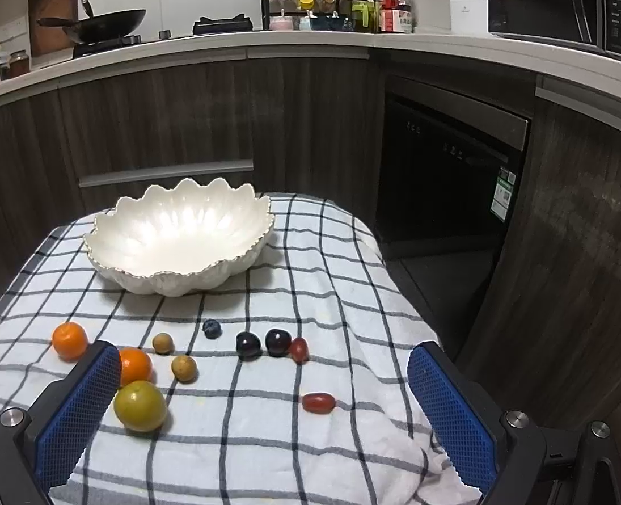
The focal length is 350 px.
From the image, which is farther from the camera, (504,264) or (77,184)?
(77,184)

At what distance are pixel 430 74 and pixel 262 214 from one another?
1.660ft

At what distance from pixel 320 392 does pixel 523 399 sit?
0.39m

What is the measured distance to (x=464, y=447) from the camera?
73 millimetres

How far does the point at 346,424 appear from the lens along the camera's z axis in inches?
10.88

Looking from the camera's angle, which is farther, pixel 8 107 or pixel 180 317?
pixel 8 107

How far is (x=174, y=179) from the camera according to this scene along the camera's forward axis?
100.6 centimetres

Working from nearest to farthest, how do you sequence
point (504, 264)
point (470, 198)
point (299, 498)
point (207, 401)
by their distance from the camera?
point (299, 498), point (207, 401), point (504, 264), point (470, 198)

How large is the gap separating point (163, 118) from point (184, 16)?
665mm

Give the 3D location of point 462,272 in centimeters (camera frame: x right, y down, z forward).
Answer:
(31.7, 4.3, 68.0)

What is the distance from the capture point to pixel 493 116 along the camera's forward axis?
1.652ft

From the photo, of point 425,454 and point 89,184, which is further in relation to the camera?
point 89,184

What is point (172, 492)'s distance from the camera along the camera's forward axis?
0.22 meters

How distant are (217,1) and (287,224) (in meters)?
1.19

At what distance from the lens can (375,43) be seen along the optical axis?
0.86 meters

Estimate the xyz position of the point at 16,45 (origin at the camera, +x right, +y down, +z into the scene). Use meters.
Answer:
(-1.342, -0.976, 0.976)

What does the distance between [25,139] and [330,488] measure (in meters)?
1.24

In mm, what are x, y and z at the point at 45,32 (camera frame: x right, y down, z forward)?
(-1156, -997, 992)

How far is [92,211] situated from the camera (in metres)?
1.01

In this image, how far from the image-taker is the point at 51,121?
0.81m

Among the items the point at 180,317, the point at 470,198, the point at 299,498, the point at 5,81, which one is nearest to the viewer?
the point at 299,498

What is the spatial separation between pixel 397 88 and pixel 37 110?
108.7 centimetres

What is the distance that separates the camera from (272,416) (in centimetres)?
29.6
